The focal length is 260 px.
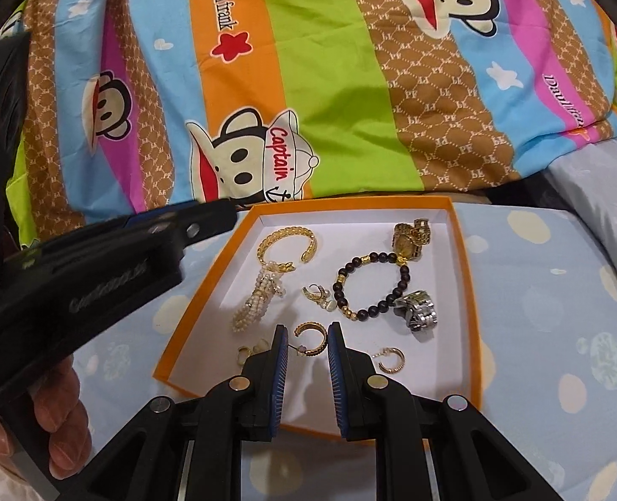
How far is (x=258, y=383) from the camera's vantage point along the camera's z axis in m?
0.077

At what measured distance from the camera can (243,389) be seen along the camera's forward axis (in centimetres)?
7.1

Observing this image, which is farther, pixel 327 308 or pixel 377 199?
pixel 377 199

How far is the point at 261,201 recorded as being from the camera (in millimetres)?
373

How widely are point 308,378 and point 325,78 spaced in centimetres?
36.5

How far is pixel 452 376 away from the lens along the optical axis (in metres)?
0.130

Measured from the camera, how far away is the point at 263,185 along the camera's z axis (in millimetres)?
374

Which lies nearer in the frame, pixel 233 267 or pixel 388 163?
pixel 233 267

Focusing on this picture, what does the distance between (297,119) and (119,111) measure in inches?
17.67

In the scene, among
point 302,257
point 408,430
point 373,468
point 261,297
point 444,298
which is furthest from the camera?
point 302,257

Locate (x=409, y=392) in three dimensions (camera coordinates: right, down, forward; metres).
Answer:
(0.032, 0.044, 0.069)

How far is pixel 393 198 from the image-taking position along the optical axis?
23.5 centimetres

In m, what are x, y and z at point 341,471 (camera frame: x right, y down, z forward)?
(0.019, 0.122, 0.106)

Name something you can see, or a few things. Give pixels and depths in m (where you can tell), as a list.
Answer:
- gold hoop earring (311,339)
- matching hoop earring (391,360)
- silver watch (419,315): 0.138 m

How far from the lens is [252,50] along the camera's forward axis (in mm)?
324

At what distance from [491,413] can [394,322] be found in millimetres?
95

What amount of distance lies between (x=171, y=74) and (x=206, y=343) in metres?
0.425

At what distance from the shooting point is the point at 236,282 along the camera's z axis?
0.795 feet
